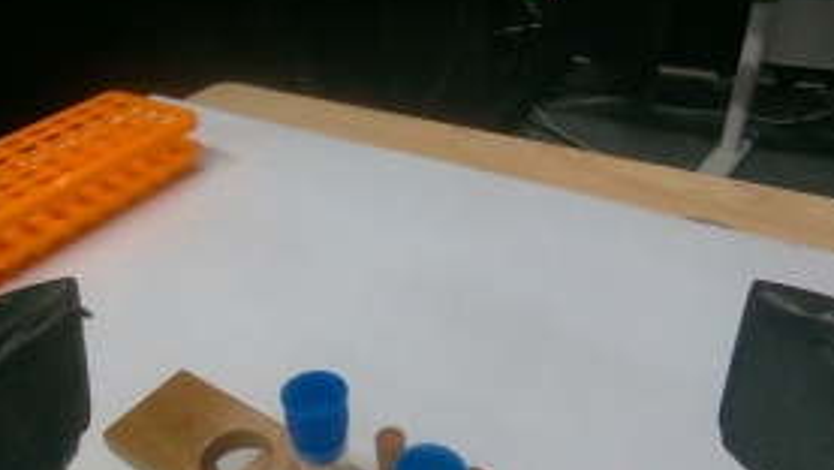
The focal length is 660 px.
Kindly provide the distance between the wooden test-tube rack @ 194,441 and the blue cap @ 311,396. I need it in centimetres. 6.2 cm
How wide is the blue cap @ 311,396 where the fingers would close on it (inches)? 0.6 in
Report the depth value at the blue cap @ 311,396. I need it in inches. 6.2 in
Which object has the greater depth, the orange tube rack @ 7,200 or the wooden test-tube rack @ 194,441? the orange tube rack
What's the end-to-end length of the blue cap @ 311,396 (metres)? 0.022 m
